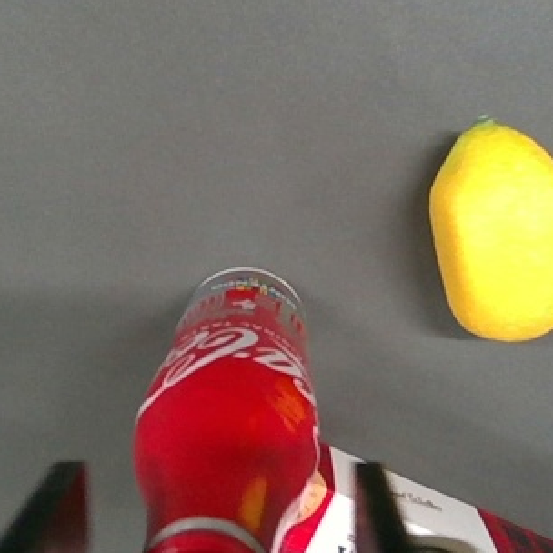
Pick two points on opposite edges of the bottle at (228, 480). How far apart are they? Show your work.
Real size ≈ 4.0 cm
Edges: (137, 473), (304, 486)
Size in pixels = √((304 - 137)² + (486 - 473)²) = 168 px
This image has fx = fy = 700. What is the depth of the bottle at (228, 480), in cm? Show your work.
Depth = focal length × real size / size in pixels = 700 × 4.0 / 168 = 16.7 cm
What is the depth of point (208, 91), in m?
0.281
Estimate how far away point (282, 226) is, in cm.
29.2
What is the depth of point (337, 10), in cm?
27.5
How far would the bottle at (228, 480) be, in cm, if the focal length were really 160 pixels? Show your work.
Depth = focal length × real size / size in pixels = 160 × 4.0 / 168 = 3.8 cm
